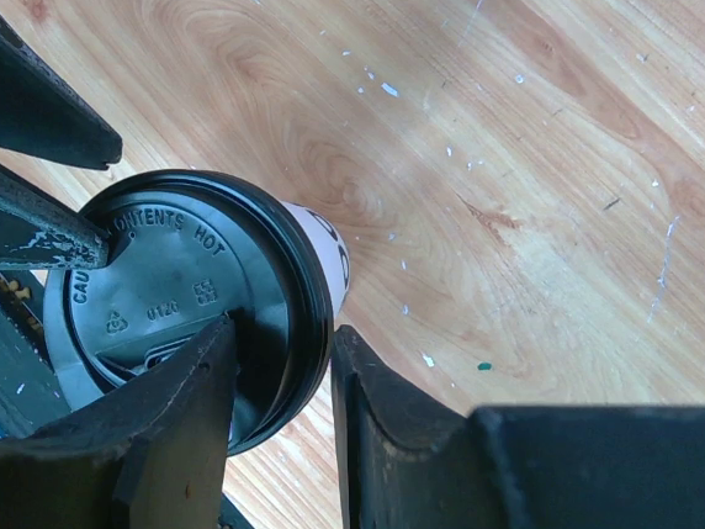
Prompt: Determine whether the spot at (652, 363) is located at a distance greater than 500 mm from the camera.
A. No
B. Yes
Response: A

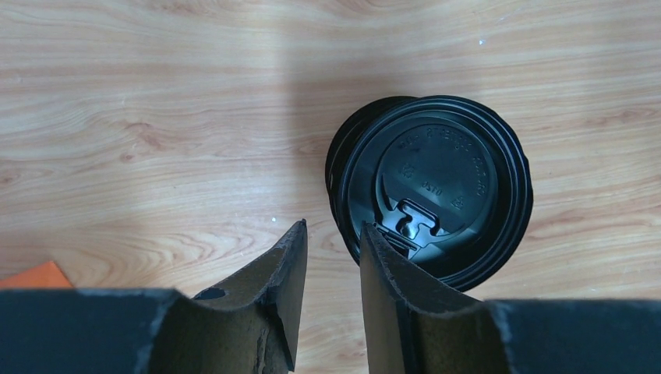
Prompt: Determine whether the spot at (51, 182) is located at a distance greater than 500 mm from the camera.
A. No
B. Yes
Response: A

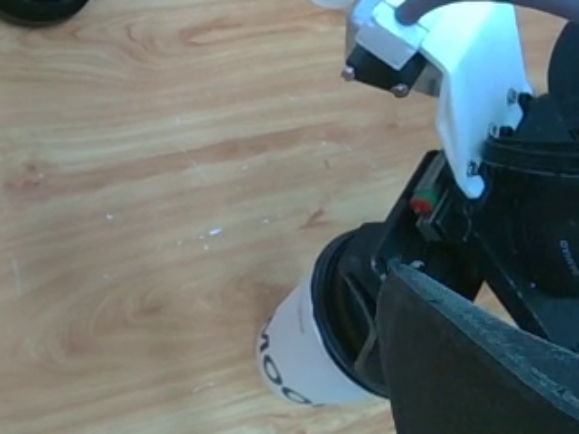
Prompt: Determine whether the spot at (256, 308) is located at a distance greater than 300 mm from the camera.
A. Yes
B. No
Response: A

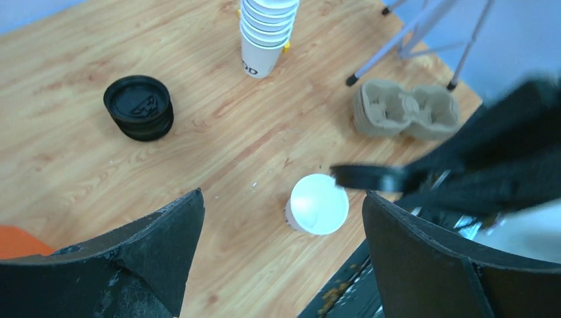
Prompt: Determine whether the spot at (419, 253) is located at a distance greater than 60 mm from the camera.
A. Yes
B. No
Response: A

